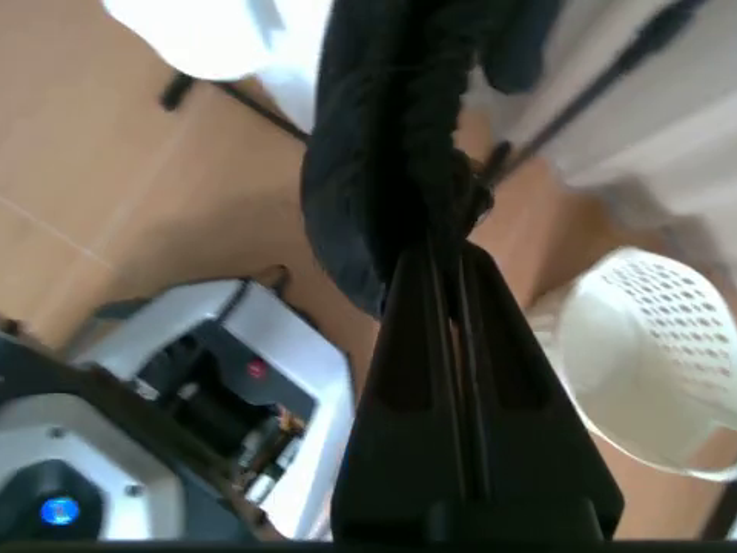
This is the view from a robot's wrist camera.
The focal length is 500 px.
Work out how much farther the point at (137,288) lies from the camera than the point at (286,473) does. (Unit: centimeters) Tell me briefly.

27.4 cm, approximately.

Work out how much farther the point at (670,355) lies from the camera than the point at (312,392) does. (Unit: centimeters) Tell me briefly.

18.0 cm, approximately.

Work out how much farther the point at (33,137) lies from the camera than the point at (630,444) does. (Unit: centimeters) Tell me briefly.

20.8 cm, approximately.

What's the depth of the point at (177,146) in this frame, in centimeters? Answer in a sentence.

The point at (177,146) sits about 125.4 cm away.

